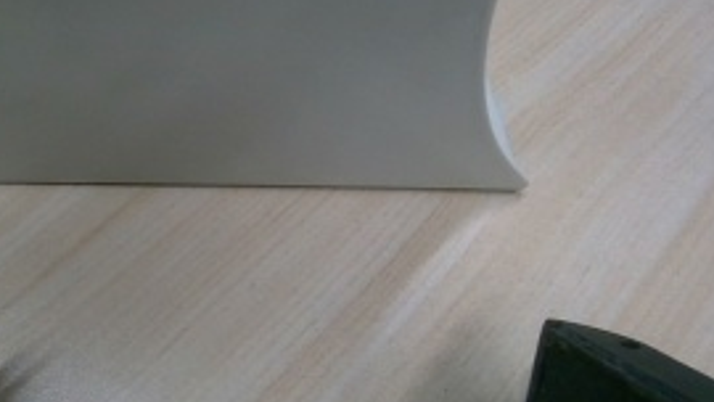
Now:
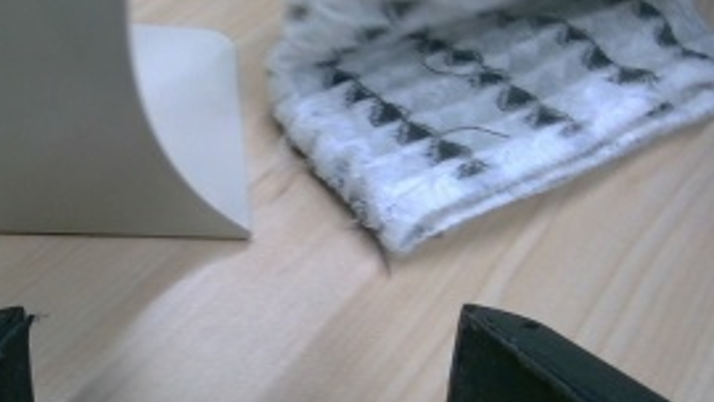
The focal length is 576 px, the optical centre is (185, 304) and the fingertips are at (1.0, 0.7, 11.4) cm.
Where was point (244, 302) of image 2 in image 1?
[529, 266]
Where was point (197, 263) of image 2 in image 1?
[464, 219]
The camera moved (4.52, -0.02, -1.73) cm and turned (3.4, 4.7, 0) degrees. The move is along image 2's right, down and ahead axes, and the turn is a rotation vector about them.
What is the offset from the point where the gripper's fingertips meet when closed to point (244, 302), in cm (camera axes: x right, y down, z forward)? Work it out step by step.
Same point in image 1: (529, 266)
Lens distortion: small
With the camera's turn undone = (529, 266) rotated by (-3.4, -4.7, 0) degrees = (467, 301)
Disparity in x = 467 − 244 = 223 px
Pixels from centre = 467 − 185 = 282 px
Depth = (focal length × move right − pixels from centre × move ahead) / disparity = (576 × 4.52 − 282 × (-1.73)) / 223 = (2603.52 − (-487.86)) / 223 = 3091.38 / 223 = 13.9 cm
Right of the camera = (x − centre x) × depth / focal length = (244 − 185) × 13.9 / 576 = 1.4 cm
Down from the camera = (y − centre y) × depth / focal length = (302 − 304) × 13.9 / 576 = 0.0 cm
From the fingertips = (right, down, depth) − fingertips = (1.4, 0.0, 13.9) − (1.0, 0.7, 11.4) = (0.4, -0.7, 2.5) cm
Between the fingers? no
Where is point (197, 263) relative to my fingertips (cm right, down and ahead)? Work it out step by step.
Same point in image 1: (464, 219)
Lens distortion: small
With the camera's turn undone = (464, 219) rotated by (-3.4, -4.7, 0) degrees = (406, 256)
Disparity in x = 406 − 197 = 209 px
Pixels from centre = 406 − 185 = 221 px
Depth = (focal length × move right − pixels from centre × move ahead) / disparity = (576 × 4.52 − 221 × (-1.73)) / 209 = (2603.52 − (-382.33)) / 209 = 2985.85 / 209 = 14.3 cm
Right of the camera = (x − centre x) × depth / focal length = (197 − 185) × 14.3 / 576 = 0.3 cm
Down from the camera = (y − centre y) × depth / focal length = (263 − 304) × 14.3 / 576 = -1.0 cm
From the fingertips = (right, down, depth) − fingertips = (0.3, -1.0, 14.3) − (1.0, 0.7, 11.4) = (-0.7, -1.7, 2.9) cm
Between the fingers? no
